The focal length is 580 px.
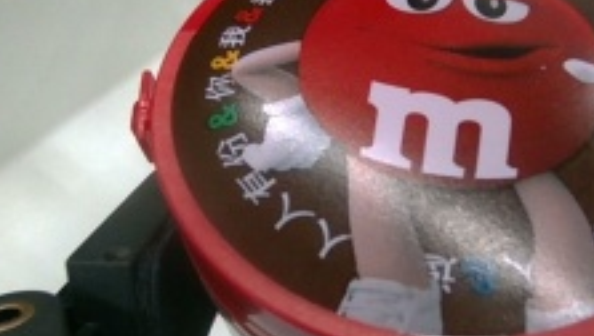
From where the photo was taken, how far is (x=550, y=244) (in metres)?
0.059

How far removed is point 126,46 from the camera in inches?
13.45

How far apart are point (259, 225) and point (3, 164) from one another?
0.961 ft

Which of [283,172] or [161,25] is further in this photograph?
[161,25]

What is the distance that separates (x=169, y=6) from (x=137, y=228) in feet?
0.963

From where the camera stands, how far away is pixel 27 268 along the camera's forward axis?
28.2cm

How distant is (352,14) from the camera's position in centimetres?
8.1

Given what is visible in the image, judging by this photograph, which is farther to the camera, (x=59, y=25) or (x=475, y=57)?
(x=59, y=25)

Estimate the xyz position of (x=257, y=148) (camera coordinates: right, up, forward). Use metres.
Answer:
(-0.004, 0.002, 0.069)

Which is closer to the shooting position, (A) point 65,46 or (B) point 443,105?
(B) point 443,105

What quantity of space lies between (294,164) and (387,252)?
15 mm

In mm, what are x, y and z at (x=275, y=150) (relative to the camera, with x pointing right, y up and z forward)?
(-2, 2, 68)

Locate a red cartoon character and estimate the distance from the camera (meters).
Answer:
(448, 153), 0.066 meters

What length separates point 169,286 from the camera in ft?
0.256

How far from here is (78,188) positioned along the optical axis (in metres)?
0.309

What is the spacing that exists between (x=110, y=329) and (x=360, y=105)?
0.040 meters

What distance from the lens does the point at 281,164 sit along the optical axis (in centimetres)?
6.7

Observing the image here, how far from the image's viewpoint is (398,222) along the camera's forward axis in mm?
62
